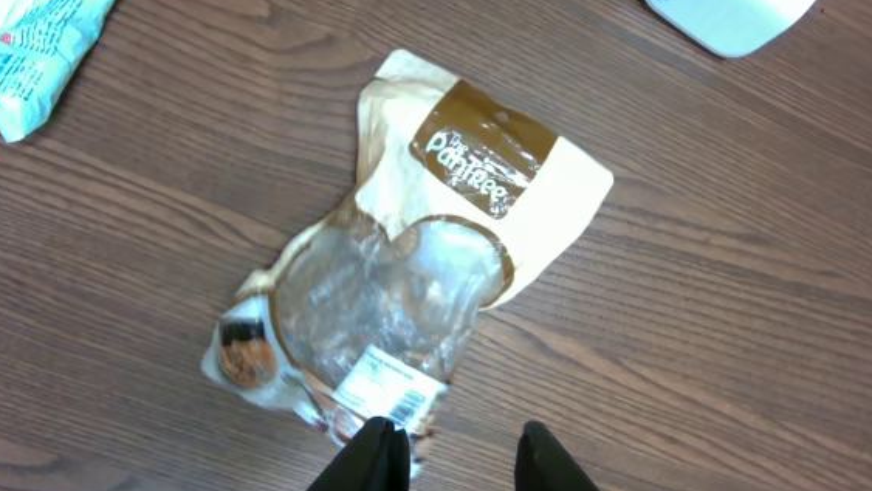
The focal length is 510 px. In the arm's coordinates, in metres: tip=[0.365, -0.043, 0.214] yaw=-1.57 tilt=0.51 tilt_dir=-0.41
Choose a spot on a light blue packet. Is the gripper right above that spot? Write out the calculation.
Light blue packet: at (28, 50)
Going straight down, the gripper lands at: (377, 329)
Offset right in the image ≈ -0.175 m
Offset up in the image ≈ 0.142 m
Image right, in the arm's axes = (cos(yaw), sin(yaw)) = (cos(-1.57), sin(-1.57)) = (0.001, -1.000)
Image up, in the arm's axes = (-sin(yaw), cos(yaw)) = (1.000, 0.001)
Move = offset right × image right + offset up × image up = -0.175 × (0.001, -1.000) + 0.142 × (1.000, 0.001) = (0.142, 0.175) m
New position = tip + move = (0.365, -0.043) + (0.142, 0.175) = (0.507, 0.132) m
Length of the move = √(0.142² + 0.175²) = 0.225 m
Lined up (within 0.02 m)? 0.225 ≥ 0.02, so no
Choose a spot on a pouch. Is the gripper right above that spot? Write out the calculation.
Pouch: at (422, 253)
Going straight down, the gripper lands at: (377, 329)
Offset right in the image ≈ 0.024 m
Offset up in the image ≈ 0.044 m
Image right, in the arm's axes = (cos(yaw), sin(yaw)) = (cos(-1.57), sin(-1.57)) = (0.001, -1.000)
Image up, in the arm's axes = (-sin(yaw), cos(yaw)) = (1.000, 0.001)
Move = offset right × image right + offset up × image up = 0.024 × (0.001, -1.000) + 0.044 × (1.000, 0.001) = (0.044, -0.024) m
New position = tip + move = (0.365, -0.043) + (0.044, -0.024) = (0.409, -0.067) m
Length of the move = √(0.044² + (-0.024)²) = 0.050 m
Lined up (within 0.02 m)? 0.050 ≥ 0.02, so no
